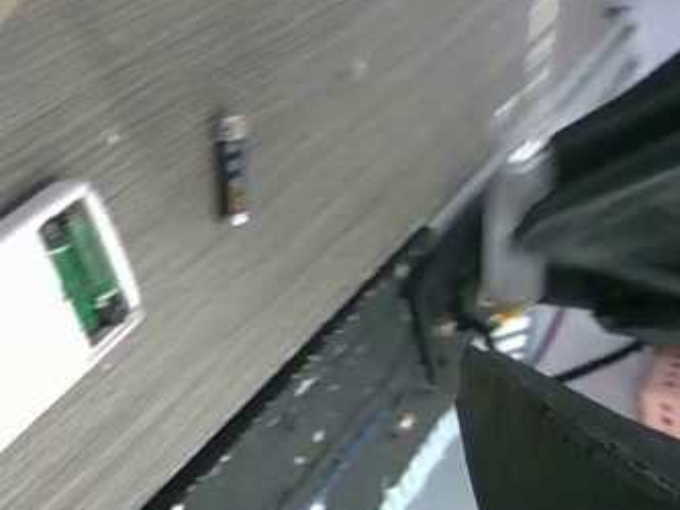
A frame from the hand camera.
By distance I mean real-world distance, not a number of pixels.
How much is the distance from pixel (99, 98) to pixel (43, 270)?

0.065 m.

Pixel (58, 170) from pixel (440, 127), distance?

0.263 m.

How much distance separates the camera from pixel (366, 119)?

0.427 m.

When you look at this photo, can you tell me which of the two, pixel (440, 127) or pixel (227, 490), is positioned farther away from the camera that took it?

Pixel (440, 127).

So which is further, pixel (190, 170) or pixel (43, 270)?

Pixel (190, 170).

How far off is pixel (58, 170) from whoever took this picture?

0.272 m.

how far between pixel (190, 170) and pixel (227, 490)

0.133 m.

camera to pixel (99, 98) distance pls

0.283 m.

